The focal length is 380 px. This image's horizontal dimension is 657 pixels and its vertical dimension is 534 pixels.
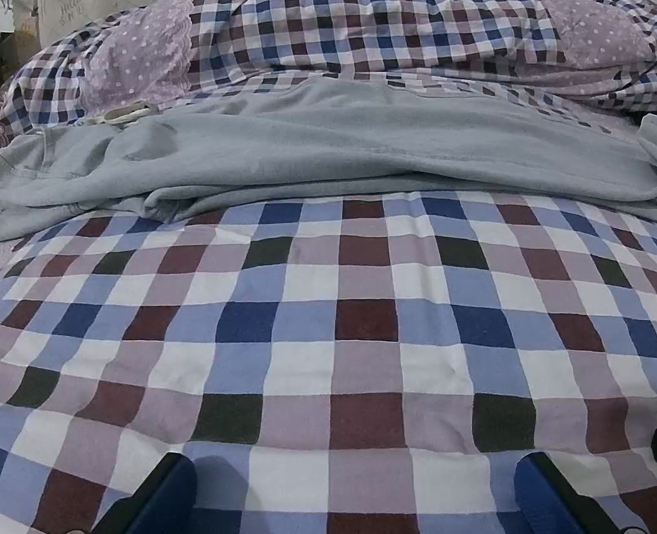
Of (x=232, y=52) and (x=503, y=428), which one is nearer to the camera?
(x=503, y=428)

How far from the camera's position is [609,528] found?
54 mm

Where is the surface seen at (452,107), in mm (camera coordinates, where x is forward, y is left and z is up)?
(393, -134, 186)

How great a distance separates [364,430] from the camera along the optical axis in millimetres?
118

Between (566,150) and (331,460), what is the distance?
378 mm

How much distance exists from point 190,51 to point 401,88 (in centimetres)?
37.5

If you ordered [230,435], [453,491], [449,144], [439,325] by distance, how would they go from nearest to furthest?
[453,491] < [230,435] < [439,325] < [449,144]

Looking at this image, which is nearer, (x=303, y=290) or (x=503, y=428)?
(x=503, y=428)

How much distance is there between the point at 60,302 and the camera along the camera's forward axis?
0.619 ft

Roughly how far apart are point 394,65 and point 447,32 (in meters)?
0.121

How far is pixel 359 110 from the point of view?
37.9 cm

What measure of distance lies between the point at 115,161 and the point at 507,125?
0.383 meters

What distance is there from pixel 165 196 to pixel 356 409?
0.207 meters

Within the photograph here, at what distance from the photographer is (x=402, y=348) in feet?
0.486

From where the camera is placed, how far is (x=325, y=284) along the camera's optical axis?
182 millimetres

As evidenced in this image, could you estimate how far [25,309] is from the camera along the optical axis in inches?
7.26

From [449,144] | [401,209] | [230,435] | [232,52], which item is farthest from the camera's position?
[232,52]

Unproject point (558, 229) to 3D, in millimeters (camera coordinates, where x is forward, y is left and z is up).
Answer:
(223, -150, 31)

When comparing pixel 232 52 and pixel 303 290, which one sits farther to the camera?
pixel 232 52

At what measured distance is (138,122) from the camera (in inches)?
14.17

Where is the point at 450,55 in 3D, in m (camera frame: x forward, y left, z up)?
(0.602, -0.208, 0.397)

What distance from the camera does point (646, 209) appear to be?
0.864ft

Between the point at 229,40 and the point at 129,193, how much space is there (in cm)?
47.3
